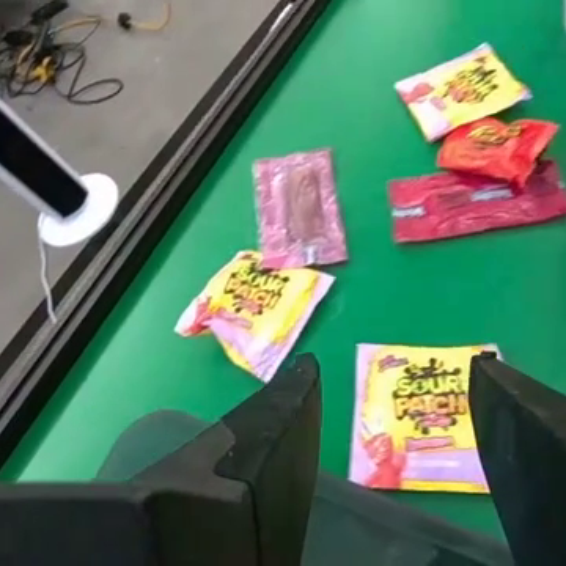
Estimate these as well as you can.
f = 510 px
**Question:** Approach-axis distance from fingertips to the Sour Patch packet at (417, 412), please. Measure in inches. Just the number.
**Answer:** 5.5

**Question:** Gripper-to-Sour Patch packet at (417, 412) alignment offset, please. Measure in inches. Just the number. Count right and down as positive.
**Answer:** [1.0, 4.0]

